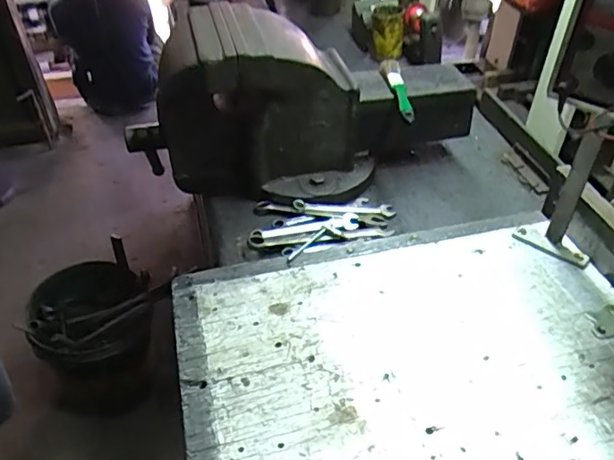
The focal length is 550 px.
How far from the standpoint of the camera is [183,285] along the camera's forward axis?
769 mm

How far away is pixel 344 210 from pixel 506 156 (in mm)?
384

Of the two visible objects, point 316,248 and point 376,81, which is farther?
point 376,81

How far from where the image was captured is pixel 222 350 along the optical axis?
67.4 centimetres

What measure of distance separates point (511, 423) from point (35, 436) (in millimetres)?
1278

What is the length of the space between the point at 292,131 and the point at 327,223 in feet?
0.53

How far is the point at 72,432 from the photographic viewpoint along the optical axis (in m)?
1.46

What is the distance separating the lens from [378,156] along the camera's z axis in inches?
40.59

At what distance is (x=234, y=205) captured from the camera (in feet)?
3.04

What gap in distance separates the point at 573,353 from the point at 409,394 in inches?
8.49

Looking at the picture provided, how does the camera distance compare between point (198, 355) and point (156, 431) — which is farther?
point (156, 431)

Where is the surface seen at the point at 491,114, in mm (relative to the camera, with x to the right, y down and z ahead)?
(395, -248, 1169)

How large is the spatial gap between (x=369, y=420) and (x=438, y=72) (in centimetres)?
67.2

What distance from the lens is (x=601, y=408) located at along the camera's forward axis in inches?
24.18

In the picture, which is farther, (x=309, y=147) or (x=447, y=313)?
(x=309, y=147)

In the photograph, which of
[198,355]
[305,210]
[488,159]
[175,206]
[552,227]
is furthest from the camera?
[175,206]

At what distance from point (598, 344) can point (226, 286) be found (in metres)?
0.48

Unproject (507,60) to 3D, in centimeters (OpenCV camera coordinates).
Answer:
(71.0, -60.2, 194.2)

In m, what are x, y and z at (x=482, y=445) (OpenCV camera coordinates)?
(0.187, 0.229, 0.582)

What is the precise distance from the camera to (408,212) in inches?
37.07

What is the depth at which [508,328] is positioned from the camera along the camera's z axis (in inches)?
27.69

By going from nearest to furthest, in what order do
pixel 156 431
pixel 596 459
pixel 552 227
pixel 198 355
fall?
pixel 596 459
pixel 198 355
pixel 552 227
pixel 156 431

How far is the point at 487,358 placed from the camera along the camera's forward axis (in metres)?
0.67
